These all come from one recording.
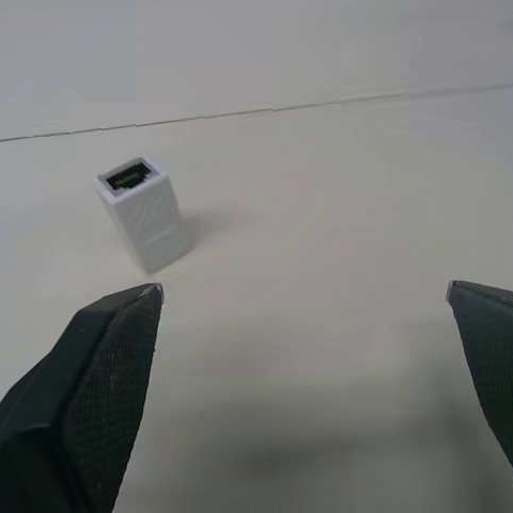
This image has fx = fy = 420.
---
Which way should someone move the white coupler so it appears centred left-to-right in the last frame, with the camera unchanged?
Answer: Right
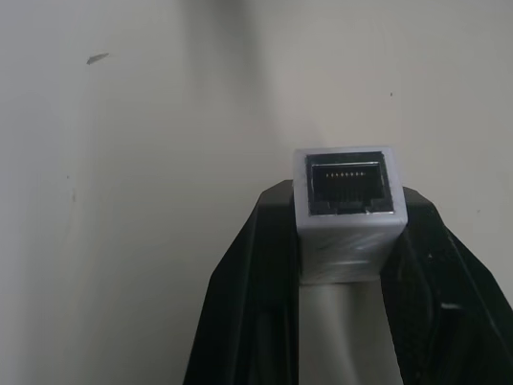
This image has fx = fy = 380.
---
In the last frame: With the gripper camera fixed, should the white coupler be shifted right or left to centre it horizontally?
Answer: Left
